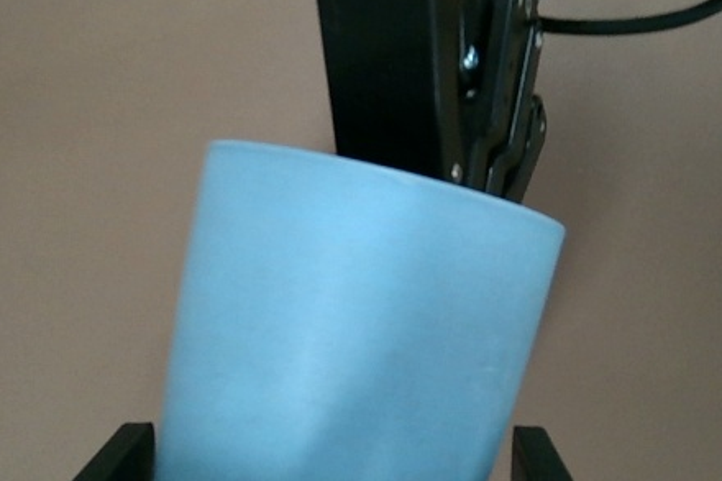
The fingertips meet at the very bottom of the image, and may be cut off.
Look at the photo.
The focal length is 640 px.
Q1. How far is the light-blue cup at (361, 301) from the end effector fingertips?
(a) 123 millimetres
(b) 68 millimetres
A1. b

